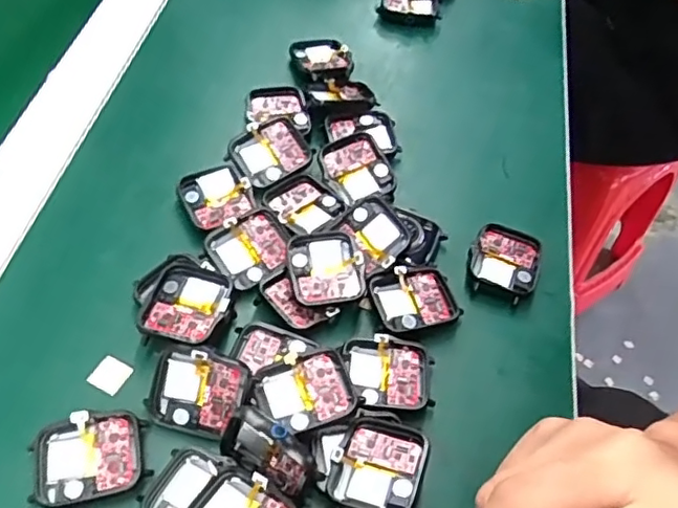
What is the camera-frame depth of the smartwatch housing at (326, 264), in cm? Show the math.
Edge pixels: (287, 269), (364, 269)
Physical span across the line of sight ≈ 4.0 cm
Span in the image = 364 − 287 = 77 px
Focal length ≈ 620 px
Depth = focal length × physical span ÷ span in the image = 620 × 4.0 ÷ 77 = 32.2 cm
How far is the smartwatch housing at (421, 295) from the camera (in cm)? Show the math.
Edge pixels: (370, 299), (455, 299)
Physical span across the line of sight ≈ 4.5 cm
Span in the image = 455 − 370 = 85 px
Depth = focal length × physical span ÷ span in the image = 620 × 4.5 ÷ 85 = 32.8 cm
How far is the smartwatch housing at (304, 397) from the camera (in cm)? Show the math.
Edge pixels: (251, 402), (344, 366)
Physical span across the line of sight ≈ 4.5 cm
Span in the image = √((344 − 251)² + (402 − 366)²) = 100 px
Depth = focal length × physical span ÷ span in the image = 620 × 4.5 ÷ 100 = 27.9 cm
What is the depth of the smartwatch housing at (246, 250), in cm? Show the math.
Edge pixels: (216, 268), (285, 230)
Physical span across the line of sight ≈ 4.2 cm
Span in the image = √((285 − 216)² + (268 − 230)²) = 79 px
Depth = focal length × physical span ÷ span in the image = 620 × 4.2 ÷ 79 = 33.0 cm
